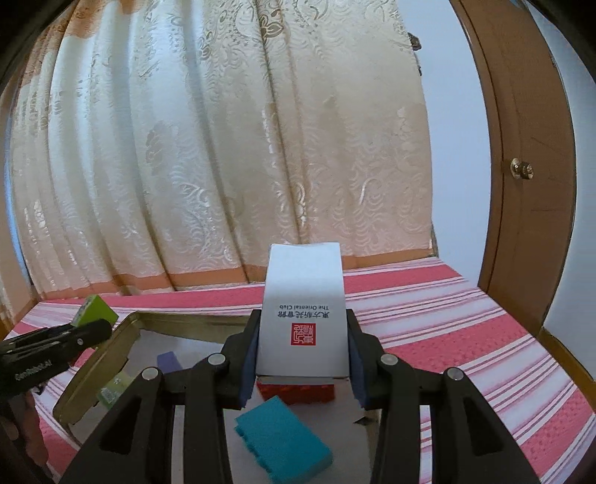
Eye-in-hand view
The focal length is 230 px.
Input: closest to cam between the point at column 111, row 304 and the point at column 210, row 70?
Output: the point at column 210, row 70
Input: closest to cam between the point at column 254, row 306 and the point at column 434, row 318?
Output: the point at column 434, row 318
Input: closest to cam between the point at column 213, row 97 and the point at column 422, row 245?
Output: the point at column 213, row 97
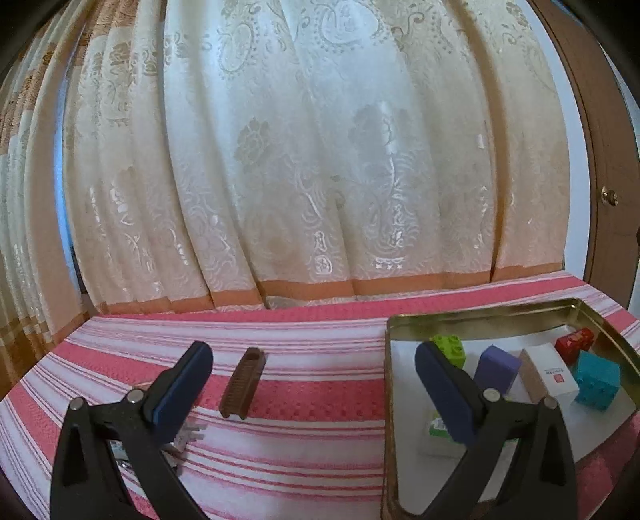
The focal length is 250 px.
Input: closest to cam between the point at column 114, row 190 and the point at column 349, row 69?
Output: the point at column 349, row 69
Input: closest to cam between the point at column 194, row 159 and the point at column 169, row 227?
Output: the point at column 194, row 159
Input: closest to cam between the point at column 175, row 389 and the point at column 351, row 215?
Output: the point at column 175, row 389
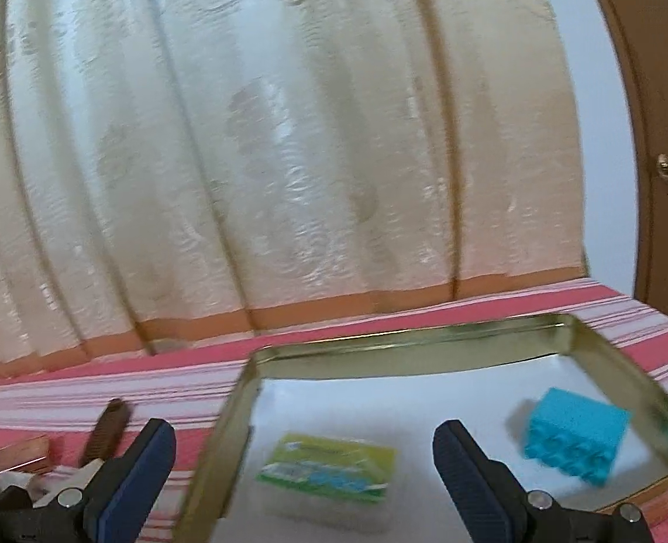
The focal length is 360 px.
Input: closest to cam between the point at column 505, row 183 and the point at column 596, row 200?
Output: the point at column 505, row 183
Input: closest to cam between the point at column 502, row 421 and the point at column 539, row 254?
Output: the point at column 502, row 421
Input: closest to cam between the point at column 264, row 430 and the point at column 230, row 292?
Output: the point at column 264, row 430
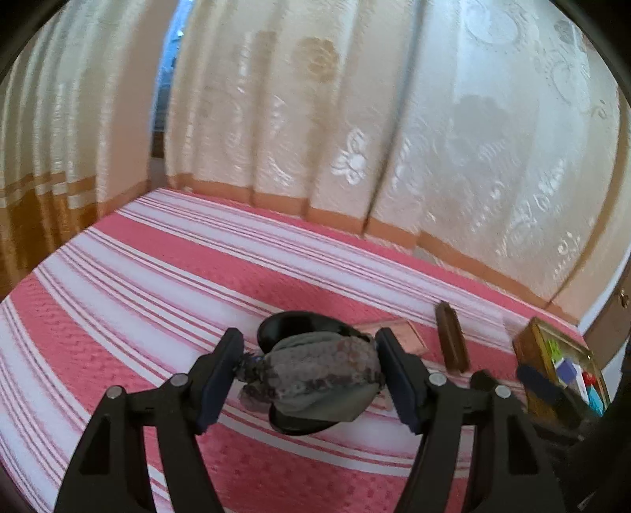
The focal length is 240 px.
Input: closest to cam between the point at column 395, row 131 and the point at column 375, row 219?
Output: the point at column 395, row 131
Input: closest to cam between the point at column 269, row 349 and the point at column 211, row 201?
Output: the point at column 269, row 349
